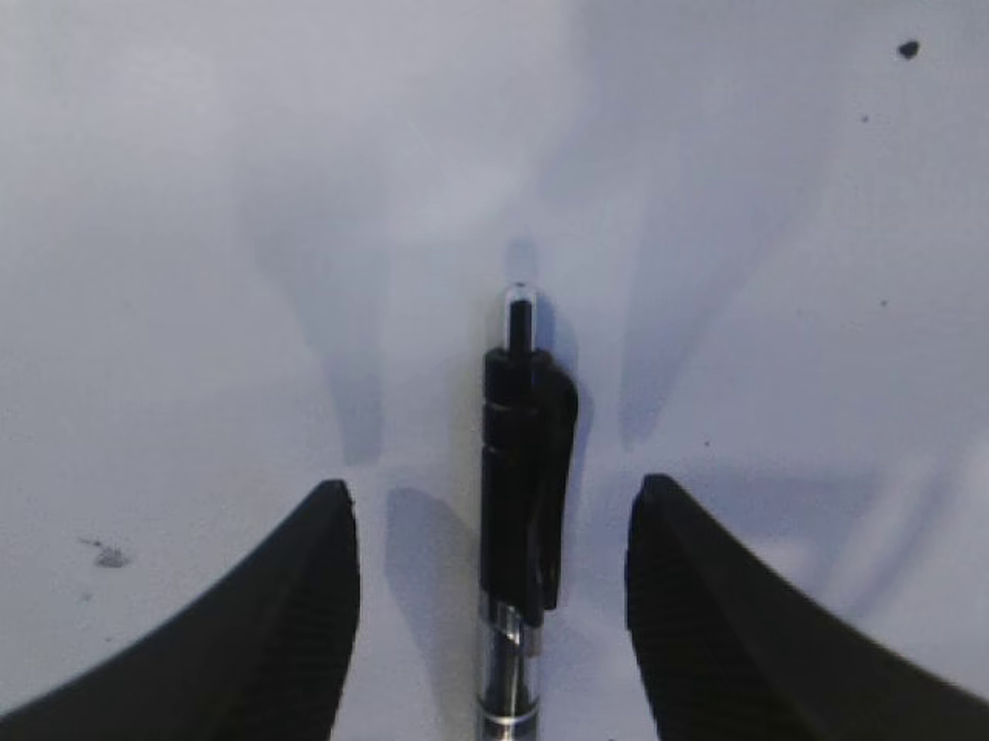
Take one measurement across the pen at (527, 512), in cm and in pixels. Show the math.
Real size ≈ 1.4 cm
Opposite edges: (482, 512), (561, 513)
Apparent size = √((561 - 482)² + (513 - 512)²) = 79 px
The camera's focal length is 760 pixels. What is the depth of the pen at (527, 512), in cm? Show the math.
Depth = focal length · real size / apparent size = 760 · 1.4 / 79 = 13.5 cm
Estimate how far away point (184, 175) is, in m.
0.12
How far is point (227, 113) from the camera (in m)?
0.12
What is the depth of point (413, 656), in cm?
14.4
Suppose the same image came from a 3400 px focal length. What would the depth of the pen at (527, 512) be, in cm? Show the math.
Depth = focal length · real size / apparent size = 3400 · 1.4 / 79 = 60.3 cm
